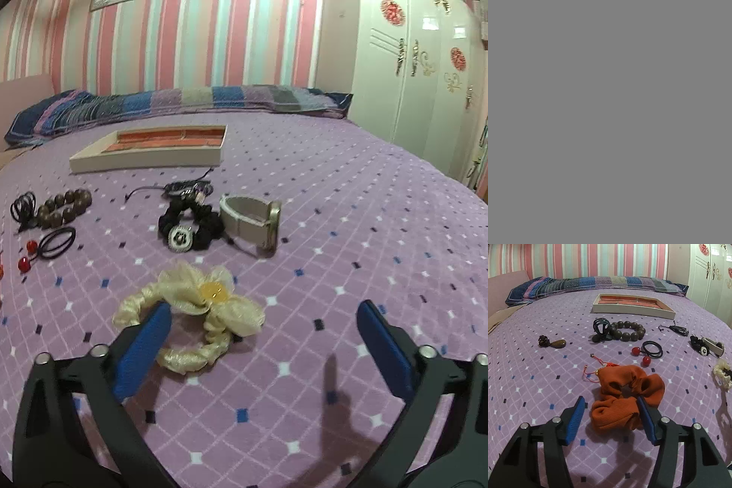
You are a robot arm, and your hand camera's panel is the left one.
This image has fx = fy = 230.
Seen from the camera, point <175, 256> lies at a depth of 7.7 inches.
Along the camera's viewing axis, point <123, 88> is 52.9 inches out.
distance from point <130, 71> to point <175, 256> is roughly 75.3 inches
In this image, the depth of point <331, 426> is roughly 3.7 inches.
From where the picture was taken, point <374, 92> is about 41.4 inches away.
